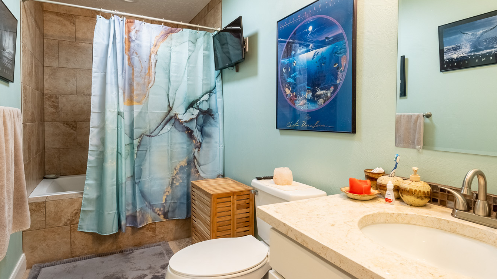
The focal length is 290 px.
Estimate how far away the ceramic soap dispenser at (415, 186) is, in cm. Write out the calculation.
Edge pixels: (415, 167), (415, 206)
Actual span ~ 13.7 cm
Span in pixels = 206 - 167 = 39 px
Distance from the camera = focal length * actual span / span in pixels = 290 * 13.7 / 39 = 101.9 cm
